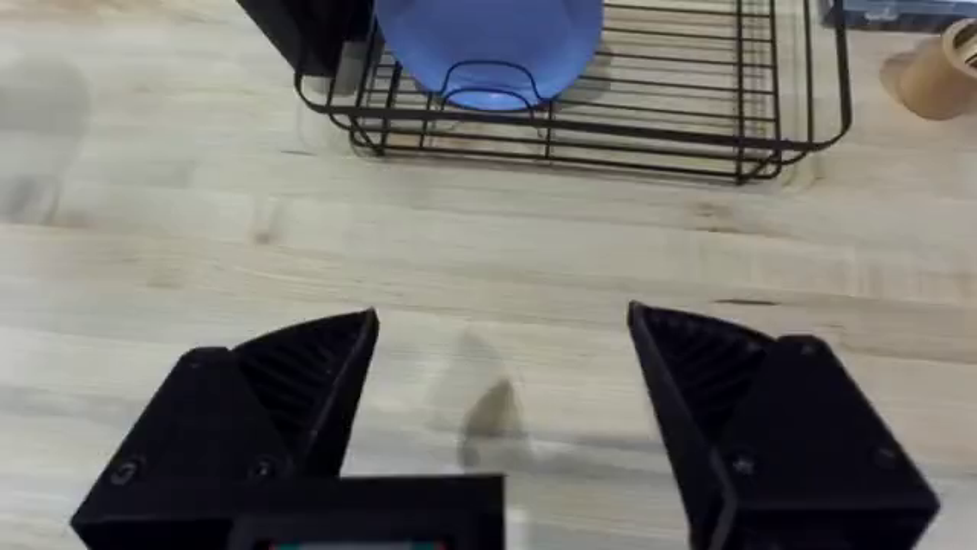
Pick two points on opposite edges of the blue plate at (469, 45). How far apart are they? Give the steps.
True size: about 16.4 cm
Opposite edges: (396, 55), (593, 55)
Apparent size = 593 - 396 = 197 px
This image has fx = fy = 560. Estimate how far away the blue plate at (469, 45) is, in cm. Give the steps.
Distance from the camera = focal length * true size / apparent size = 560 * 16.4 / 197 = 46.6 cm
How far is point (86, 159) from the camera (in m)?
0.520
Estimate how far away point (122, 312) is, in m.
0.475
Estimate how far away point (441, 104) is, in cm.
51.2
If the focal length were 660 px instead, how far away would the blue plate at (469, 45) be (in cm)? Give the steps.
Distance from the camera = focal length * true size / apparent size = 660 * 16.4 / 197 = 54.9 cm
